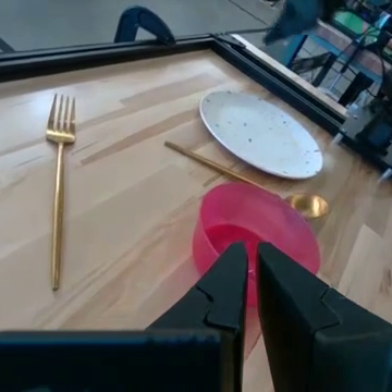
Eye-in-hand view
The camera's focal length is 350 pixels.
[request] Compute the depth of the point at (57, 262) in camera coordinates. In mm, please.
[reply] The point at (57, 262) sits about 271 mm away.
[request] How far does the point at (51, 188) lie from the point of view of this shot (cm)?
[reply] Roughly 32.2 cm from the viewpoint.
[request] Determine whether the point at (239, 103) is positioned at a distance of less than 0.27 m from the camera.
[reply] No
